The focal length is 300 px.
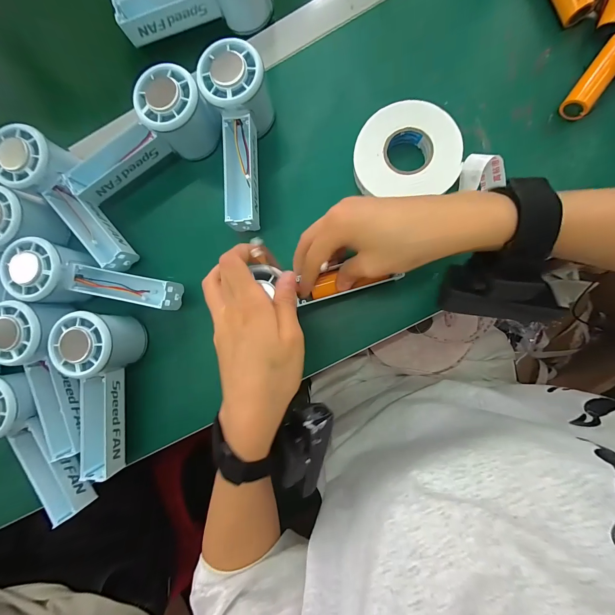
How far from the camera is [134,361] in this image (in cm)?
30.1

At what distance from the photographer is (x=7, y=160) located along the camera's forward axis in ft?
0.888

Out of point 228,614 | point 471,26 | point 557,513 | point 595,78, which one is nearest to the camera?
point 557,513

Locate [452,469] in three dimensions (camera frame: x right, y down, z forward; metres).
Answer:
(0.103, 0.116, 0.213)

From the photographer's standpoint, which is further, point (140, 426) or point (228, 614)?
point (140, 426)

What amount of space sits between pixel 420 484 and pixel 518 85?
359 millimetres

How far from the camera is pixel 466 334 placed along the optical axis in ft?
1.350

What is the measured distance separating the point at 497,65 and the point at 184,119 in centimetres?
29.5

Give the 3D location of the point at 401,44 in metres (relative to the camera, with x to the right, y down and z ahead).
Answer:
(0.094, -0.264, 0.299)

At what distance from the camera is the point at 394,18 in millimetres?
300

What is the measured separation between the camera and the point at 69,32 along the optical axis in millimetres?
631

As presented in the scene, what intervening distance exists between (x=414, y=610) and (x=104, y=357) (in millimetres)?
281

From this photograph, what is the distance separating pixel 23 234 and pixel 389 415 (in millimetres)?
423

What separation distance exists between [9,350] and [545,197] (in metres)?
0.421

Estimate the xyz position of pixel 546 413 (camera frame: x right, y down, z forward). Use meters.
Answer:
(0.210, 0.094, 0.263)

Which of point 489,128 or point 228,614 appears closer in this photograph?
point 228,614

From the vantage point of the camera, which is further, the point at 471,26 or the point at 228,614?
the point at 471,26

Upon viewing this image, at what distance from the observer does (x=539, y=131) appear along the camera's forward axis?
28.0 cm

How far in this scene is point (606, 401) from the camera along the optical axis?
227mm

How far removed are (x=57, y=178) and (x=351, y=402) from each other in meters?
0.426

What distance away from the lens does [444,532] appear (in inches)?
7.28

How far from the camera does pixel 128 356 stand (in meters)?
0.287

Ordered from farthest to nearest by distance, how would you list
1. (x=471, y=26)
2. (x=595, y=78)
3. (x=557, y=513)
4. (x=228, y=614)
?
(x=471, y=26)
(x=595, y=78)
(x=228, y=614)
(x=557, y=513)
